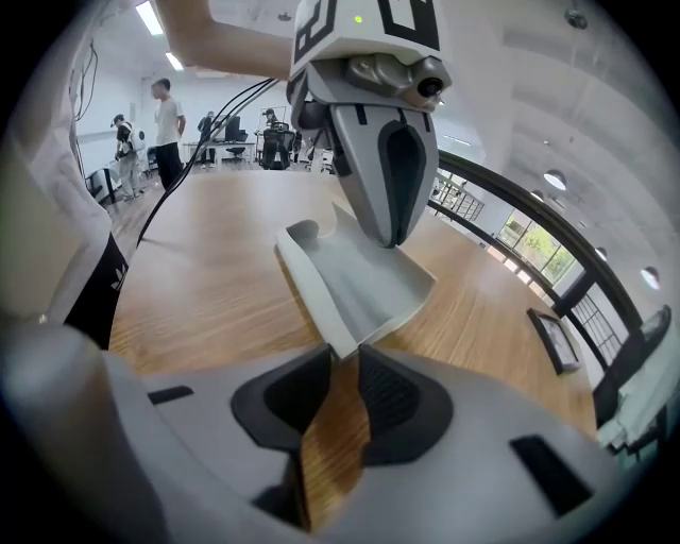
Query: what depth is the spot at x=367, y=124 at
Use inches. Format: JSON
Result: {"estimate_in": 3.2}
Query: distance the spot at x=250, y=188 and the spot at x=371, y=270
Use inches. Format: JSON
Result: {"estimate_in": 14.3}
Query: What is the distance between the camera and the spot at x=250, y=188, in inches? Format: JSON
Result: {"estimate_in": 13.3}
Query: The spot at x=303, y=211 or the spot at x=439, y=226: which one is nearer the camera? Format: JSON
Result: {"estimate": "spot at x=303, y=211"}
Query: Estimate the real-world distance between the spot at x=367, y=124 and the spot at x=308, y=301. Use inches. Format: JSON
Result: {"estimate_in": 5.5}
